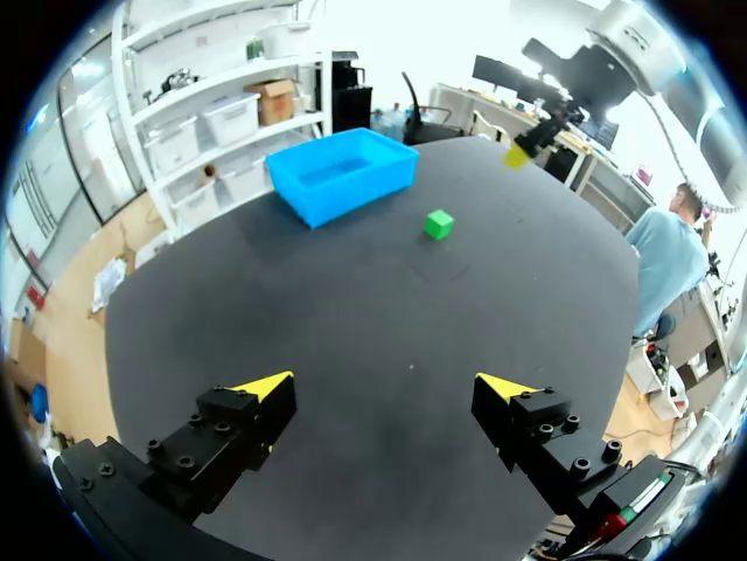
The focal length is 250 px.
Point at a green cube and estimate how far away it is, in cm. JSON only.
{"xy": [440, 223], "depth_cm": 34.3}
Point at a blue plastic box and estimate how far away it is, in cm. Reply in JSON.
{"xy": [351, 199], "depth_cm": 36.9}
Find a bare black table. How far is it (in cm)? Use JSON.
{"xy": [351, 317], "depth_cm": 27.8}
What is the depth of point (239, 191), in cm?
122.1
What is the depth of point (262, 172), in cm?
124.9
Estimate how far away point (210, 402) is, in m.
0.066
